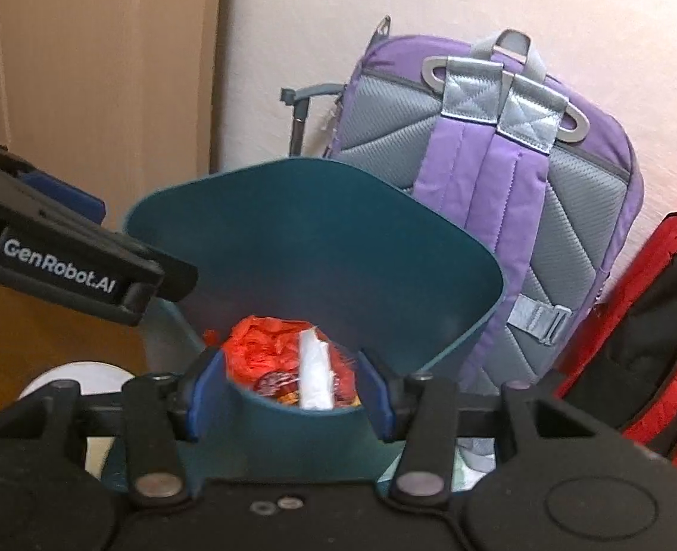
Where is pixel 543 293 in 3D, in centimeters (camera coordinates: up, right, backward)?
(-1.8, 19.0, -37.9)

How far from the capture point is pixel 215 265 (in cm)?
37.7

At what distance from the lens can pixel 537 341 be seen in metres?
0.411

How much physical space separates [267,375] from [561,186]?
0.310 metres

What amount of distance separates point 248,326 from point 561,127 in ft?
1.119

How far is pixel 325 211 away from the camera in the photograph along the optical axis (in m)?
0.407

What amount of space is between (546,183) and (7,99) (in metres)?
1.130

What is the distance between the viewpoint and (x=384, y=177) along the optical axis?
16.19 inches

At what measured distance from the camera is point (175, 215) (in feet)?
1.037

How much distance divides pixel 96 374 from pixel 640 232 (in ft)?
2.840

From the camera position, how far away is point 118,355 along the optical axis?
94.1 cm

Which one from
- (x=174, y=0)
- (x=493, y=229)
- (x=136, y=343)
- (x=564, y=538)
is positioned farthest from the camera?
(x=136, y=343)

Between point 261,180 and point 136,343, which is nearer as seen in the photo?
point 261,180

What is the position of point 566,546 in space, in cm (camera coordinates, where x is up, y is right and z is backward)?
(-3.4, 3.0, -4.3)

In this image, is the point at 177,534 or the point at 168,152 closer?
the point at 177,534

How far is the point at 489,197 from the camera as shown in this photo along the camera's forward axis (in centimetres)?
34.8

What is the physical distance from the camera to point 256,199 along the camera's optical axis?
37.3 centimetres

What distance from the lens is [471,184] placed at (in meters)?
0.357

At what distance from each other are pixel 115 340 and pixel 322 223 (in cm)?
79.3

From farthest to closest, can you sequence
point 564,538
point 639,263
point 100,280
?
point 639,263, point 100,280, point 564,538

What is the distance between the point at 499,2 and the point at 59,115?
0.850 m

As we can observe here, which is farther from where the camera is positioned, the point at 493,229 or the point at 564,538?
the point at 493,229

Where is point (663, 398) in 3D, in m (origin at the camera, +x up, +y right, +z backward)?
(-0.139, 0.363, -0.381)
